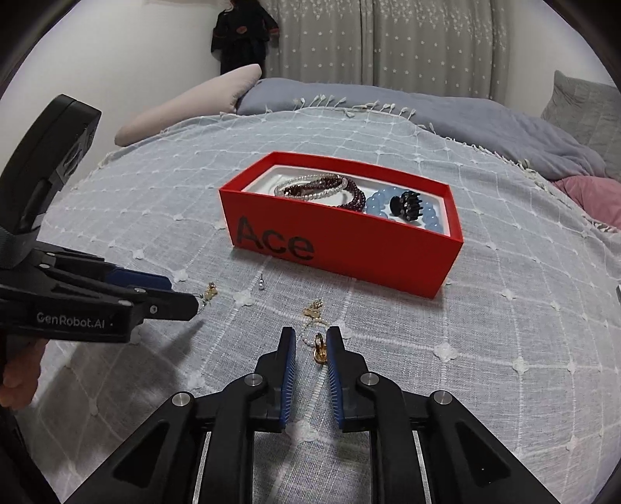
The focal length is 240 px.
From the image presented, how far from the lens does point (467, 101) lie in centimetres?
74.8

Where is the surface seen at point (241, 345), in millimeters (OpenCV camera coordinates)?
(-45, 46, 145)

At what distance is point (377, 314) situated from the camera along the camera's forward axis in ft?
0.514

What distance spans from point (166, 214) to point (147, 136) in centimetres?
73.8

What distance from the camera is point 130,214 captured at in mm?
269

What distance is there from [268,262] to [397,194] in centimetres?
12.5

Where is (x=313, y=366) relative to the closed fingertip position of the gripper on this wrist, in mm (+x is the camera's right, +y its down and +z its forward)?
(0, 19, 6)

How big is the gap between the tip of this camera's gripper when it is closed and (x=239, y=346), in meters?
0.051

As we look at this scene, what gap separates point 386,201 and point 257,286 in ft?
0.409

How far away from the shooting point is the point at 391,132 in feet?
1.663

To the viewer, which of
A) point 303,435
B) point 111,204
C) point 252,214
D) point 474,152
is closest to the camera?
point 303,435

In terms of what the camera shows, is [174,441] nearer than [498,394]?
Yes

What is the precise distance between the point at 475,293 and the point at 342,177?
0.506 feet

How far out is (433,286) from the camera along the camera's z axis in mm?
157

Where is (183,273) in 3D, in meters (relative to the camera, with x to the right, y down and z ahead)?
(-0.112, 0.000, 0.189)

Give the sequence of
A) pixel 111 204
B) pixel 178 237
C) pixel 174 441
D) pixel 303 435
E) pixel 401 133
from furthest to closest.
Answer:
pixel 401 133, pixel 111 204, pixel 178 237, pixel 303 435, pixel 174 441

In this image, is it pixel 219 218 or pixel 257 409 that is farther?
pixel 219 218

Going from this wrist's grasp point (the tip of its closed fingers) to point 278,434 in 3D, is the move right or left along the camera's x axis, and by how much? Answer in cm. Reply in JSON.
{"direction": "left", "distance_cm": 1.9}

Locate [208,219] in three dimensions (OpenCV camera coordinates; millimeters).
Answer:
(-113, -59, 242)

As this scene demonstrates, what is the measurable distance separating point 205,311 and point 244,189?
10.7 cm

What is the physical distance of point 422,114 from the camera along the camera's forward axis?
1.703 ft

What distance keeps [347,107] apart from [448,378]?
712 millimetres

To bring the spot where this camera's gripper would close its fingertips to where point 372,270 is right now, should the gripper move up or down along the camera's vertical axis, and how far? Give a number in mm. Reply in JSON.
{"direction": "up", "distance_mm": 39}

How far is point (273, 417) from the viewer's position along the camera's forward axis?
0.064m

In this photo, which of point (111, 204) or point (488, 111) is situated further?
point (488, 111)

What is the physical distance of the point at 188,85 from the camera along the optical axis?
131.8 centimetres

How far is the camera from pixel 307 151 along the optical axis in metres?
0.371
